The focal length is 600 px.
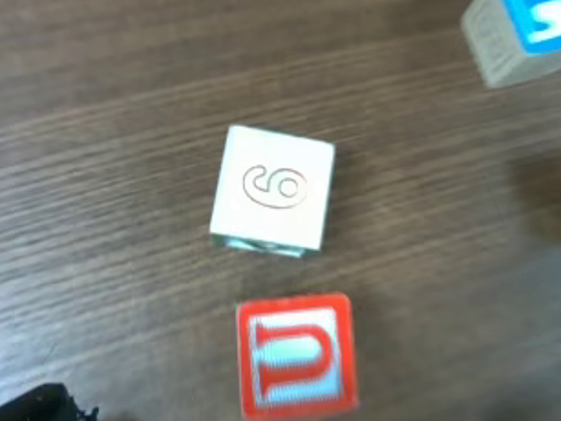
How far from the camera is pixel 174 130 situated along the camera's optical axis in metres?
0.195

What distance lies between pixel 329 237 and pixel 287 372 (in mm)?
53

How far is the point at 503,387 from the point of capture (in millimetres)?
187

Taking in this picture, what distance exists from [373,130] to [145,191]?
76 mm

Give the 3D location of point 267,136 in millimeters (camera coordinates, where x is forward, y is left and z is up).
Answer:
(166, 3, 20)

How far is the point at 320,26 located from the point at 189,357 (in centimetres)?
11.7

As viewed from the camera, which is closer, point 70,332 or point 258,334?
point 258,334

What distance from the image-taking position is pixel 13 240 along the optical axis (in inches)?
7.37

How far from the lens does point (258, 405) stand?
0.152 metres

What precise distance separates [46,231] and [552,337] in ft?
0.541

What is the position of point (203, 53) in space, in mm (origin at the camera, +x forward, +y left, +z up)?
(200, 24, 51)

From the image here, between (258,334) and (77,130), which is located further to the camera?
(77,130)

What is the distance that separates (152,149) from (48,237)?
1.57 inches

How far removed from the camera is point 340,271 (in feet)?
0.625

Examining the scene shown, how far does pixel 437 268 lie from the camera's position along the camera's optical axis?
0.192 metres

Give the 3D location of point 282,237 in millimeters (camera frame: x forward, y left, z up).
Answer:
(162, -1, -7)

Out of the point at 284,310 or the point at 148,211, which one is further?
the point at 148,211

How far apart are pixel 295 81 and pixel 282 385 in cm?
10.0

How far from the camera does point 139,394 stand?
0.595 feet

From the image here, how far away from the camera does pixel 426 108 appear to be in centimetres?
20.1

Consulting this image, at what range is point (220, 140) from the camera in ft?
0.641
